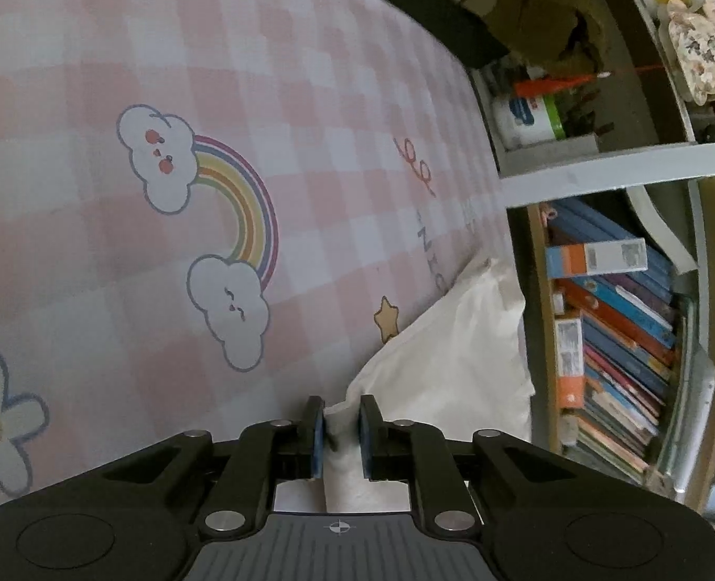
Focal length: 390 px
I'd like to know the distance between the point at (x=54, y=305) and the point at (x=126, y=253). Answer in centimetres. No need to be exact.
Roughly 3 cm in a straight line.
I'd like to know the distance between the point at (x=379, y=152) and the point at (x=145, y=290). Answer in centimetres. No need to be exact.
Roughly 17 cm in a straight line.
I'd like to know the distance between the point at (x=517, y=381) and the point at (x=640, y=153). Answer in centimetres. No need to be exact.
Roughly 32 cm in a straight line.
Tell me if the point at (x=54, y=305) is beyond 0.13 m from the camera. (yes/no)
No.
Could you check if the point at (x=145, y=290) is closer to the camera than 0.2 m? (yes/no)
Yes.
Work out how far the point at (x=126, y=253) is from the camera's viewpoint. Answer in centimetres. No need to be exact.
Depth: 11 cm.
